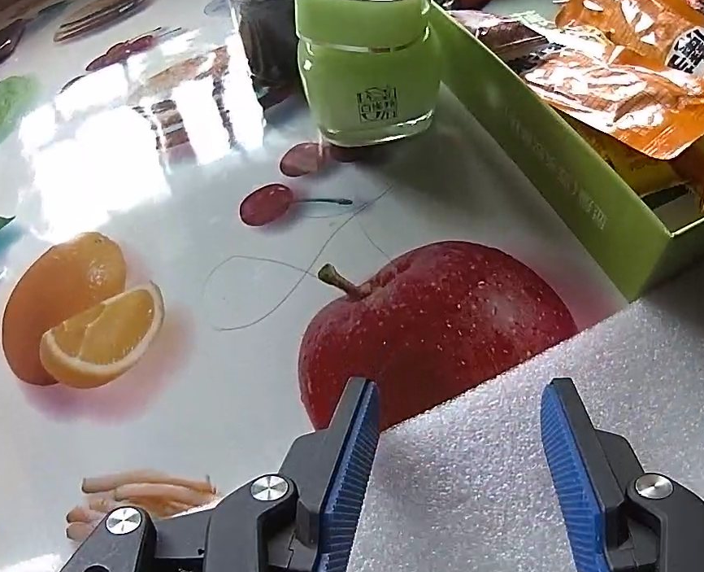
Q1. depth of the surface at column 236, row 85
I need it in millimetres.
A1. Approximately 232 millimetres.

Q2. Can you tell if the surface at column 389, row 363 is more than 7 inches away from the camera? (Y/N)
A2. N.

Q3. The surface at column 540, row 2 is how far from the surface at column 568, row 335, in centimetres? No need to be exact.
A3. Approximately 22 centimetres.

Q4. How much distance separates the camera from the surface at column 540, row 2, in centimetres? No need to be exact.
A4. Approximately 25 centimetres.

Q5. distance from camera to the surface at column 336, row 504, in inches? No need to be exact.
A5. Approximately 3 inches.

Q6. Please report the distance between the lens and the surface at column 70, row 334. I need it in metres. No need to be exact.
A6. Approximately 0.16 metres.

